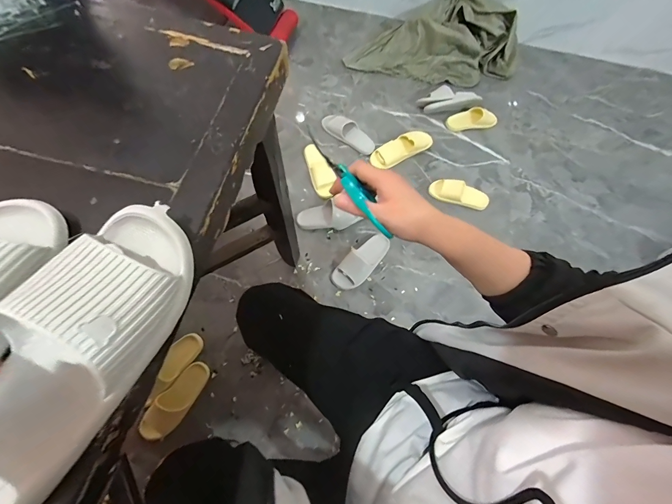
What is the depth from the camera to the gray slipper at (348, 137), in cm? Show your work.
Edge pixels: (324, 117), (375, 148)
Physical size across the view ≈ 26.7 cm
Apparent size = sqrt((375 - 324)^2 + (148 - 117)^2) = 60 px
Focal length ≈ 310 px
Distance = focal length * physical size / apparent size = 310 * 26.7 / 60 = 137.9 cm
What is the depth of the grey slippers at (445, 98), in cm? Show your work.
Edge pixels: (416, 102), (482, 97)
Physical size across the view ≈ 30.3 cm
Apparent size = sqrt((482 - 416)^2 + (102 - 97)^2) = 66 px
Distance = focal length * physical size / apparent size = 310 * 30.3 / 66 = 142.3 cm
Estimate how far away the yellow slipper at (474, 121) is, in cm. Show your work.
Edge pixels: (445, 122), (496, 116)
Physical size across the view ≈ 24.1 cm
Apparent size = sqrt((496 - 445)^2 + (122 - 116)^2) = 51 px
Distance = focal length * physical size / apparent size = 310 * 24.1 / 51 = 146.5 cm
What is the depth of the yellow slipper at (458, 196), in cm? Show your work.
Edge pixels: (429, 186), (489, 201)
Physical size across the view ≈ 26.6 cm
Apparent size = sqrt((489 - 429)^2 + (201 - 186)^2) = 62 px
Distance = focal length * physical size / apparent size = 310 * 26.6 / 62 = 133.0 cm
